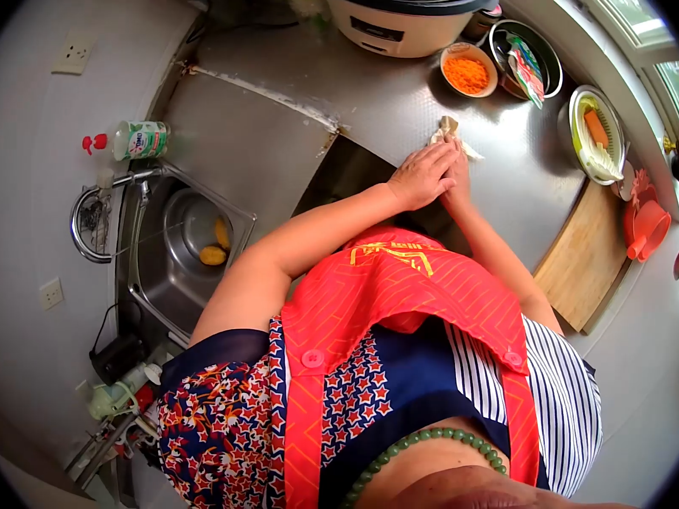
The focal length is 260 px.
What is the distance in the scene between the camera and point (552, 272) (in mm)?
512

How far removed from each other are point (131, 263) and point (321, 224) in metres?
0.860

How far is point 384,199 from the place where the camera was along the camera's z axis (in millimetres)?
395

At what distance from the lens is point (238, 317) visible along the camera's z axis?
22.7 centimetres

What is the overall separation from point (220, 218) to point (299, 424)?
2.500ft

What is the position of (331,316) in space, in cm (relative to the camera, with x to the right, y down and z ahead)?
(-0.7, 5.3, 21.8)

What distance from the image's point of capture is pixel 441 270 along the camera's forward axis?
25.8 centimetres

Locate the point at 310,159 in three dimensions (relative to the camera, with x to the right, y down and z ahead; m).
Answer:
(-0.062, -0.205, 0.539)

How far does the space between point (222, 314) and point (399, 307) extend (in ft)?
0.549

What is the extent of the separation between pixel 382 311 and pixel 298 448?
0.339ft

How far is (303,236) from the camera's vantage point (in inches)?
13.09

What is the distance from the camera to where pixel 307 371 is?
0.170m

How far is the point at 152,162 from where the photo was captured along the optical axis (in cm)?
59.7

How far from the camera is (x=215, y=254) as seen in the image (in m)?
0.834

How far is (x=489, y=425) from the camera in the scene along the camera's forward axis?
12.5 cm

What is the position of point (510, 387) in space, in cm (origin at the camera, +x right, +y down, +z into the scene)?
(13.0, 10.1, 14.8)
